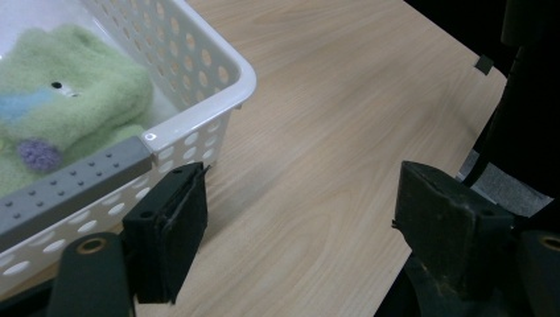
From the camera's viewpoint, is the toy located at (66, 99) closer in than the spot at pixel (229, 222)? yes
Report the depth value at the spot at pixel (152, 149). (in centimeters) 10.7cm, roughly.
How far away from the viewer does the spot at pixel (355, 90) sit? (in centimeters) Around 29.5cm.
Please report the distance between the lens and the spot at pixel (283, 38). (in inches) Somewhere near 12.1in.
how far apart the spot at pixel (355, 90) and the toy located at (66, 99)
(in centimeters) 24.3cm or so.
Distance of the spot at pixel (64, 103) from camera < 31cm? yes
